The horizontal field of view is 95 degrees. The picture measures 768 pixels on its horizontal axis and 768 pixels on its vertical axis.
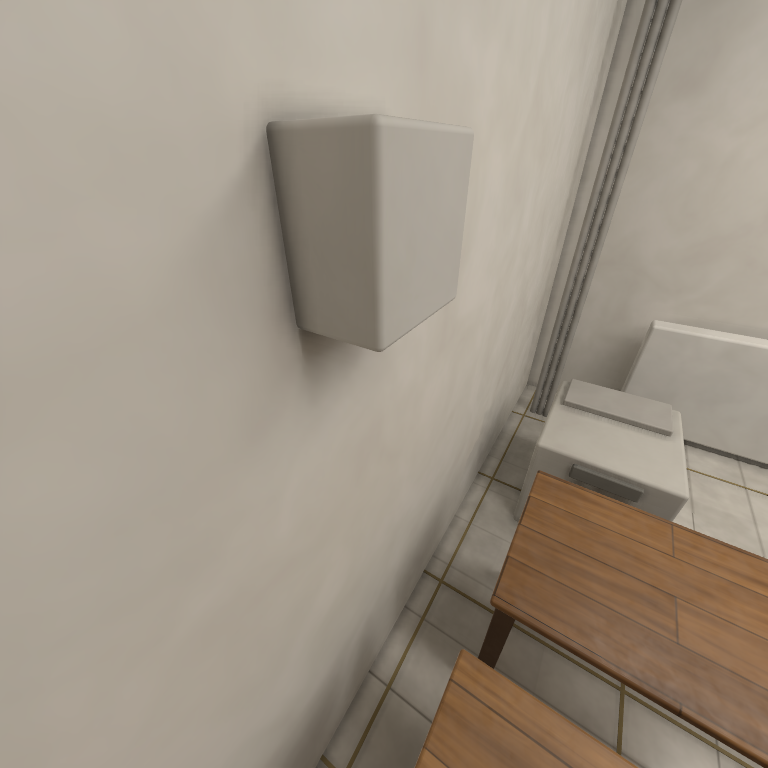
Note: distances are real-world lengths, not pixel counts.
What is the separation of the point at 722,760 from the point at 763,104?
116.91 inches

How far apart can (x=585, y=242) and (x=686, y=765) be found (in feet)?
8.011

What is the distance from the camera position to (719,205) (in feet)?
6.801

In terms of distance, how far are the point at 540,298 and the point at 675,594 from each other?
188.5 cm

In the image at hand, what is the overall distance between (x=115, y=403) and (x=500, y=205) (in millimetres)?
1181

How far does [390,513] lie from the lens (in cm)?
111.2

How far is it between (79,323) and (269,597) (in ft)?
1.945

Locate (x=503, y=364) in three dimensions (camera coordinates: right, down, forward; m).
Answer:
(0.685, -0.112, 1.995)

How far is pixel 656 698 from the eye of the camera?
2.709 feet

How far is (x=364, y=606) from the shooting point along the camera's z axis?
116.8 cm

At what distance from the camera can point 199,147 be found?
33.5 centimetres

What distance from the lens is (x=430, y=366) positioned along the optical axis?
102.7 centimetres

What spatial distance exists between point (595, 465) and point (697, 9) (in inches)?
94.55

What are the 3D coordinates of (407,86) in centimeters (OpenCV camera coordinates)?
(3.8, -48.4, 56.6)

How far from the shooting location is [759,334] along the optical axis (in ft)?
7.354

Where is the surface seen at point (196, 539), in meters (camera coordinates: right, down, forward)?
(-0.256, 0.212, 0.474)

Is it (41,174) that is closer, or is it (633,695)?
(41,174)

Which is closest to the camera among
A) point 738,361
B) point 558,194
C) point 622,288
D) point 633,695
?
point 633,695

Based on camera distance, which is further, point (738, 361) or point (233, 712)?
point (738, 361)

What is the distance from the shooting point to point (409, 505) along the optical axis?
4.136ft

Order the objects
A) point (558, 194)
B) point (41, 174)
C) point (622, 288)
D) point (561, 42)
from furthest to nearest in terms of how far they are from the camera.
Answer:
point (622, 288), point (558, 194), point (561, 42), point (41, 174)

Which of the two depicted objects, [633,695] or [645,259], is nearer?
[633,695]

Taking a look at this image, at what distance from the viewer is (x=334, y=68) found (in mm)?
438
